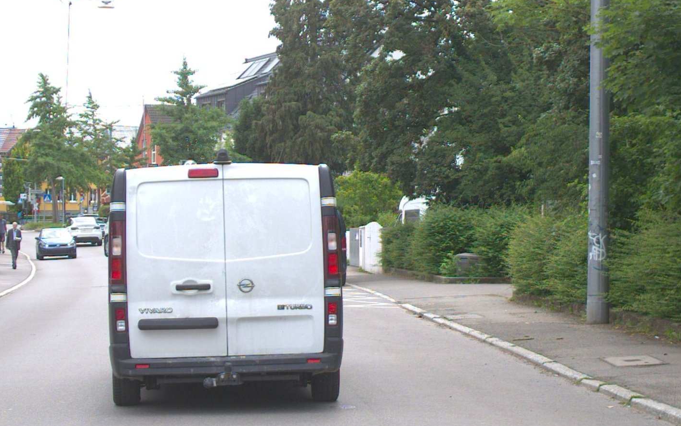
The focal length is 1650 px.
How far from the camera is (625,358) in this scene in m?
17.9

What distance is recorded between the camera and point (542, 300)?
1166 inches

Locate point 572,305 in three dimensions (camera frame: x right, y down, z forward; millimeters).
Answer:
(3786, 1494, 27044)

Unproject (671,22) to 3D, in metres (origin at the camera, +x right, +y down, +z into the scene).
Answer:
(4.15, -2.37, 20.87)

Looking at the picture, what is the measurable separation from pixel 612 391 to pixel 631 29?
7.02 m

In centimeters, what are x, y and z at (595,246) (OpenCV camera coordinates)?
(392, 51, 2561)

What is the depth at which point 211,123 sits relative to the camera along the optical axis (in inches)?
2776

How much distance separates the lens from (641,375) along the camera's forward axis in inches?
633

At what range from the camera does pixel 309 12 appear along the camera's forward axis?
241 ft

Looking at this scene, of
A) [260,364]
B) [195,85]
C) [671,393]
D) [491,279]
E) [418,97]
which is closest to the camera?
[260,364]

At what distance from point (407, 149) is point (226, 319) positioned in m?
31.9

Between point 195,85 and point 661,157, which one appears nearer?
point 661,157

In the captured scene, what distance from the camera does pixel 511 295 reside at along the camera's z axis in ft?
107

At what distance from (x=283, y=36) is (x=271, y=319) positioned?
63562mm

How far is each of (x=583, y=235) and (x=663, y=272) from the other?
6479 millimetres

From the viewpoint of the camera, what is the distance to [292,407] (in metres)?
13.3

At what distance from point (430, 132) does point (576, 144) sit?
44.5 ft

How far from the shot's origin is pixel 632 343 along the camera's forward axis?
20130 millimetres

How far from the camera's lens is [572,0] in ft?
79.0

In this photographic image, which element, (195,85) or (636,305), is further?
(195,85)

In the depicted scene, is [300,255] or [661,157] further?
[661,157]

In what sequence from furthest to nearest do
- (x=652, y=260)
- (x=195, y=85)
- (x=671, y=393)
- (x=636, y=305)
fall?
1. (x=195, y=85)
2. (x=636, y=305)
3. (x=652, y=260)
4. (x=671, y=393)

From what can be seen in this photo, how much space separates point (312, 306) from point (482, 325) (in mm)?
12451
